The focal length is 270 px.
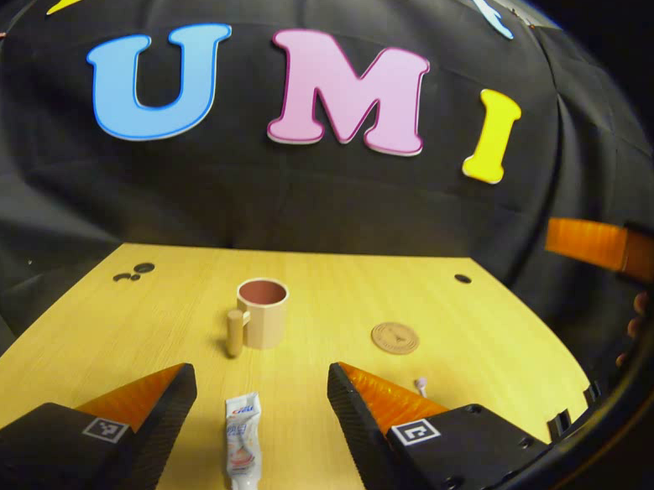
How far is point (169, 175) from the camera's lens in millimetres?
511

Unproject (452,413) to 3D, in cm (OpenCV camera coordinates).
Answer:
(5.5, 7.2, 7.8)

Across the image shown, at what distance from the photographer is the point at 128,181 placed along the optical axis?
19.33 inches

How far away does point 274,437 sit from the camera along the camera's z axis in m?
0.24

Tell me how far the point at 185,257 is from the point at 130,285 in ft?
0.58

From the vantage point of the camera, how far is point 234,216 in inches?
23.86

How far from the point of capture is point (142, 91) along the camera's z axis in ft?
1.22

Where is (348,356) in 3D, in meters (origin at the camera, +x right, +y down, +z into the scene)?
(0.043, 0.198, 0.395)

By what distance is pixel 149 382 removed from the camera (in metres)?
0.10

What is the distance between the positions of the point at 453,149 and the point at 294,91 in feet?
1.34

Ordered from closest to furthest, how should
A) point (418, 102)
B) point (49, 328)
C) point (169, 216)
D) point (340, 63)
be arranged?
point (49, 328) < point (340, 63) < point (418, 102) < point (169, 216)

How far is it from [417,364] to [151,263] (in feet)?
2.05

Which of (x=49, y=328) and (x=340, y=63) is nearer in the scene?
(x=49, y=328)

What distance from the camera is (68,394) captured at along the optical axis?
175 millimetres

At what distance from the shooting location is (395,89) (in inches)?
19.18

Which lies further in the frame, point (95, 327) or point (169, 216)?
point (169, 216)

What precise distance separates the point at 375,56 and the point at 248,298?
23.91 inches

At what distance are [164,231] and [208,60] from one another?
0.49 meters

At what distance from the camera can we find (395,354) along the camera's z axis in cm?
41.0

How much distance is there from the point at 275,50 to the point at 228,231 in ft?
1.63

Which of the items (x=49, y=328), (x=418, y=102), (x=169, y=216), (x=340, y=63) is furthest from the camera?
(x=169, y=216)

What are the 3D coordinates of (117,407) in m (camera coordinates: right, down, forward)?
(-0.081, 0.079, 0.066)

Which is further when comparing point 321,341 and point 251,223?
point 251,223
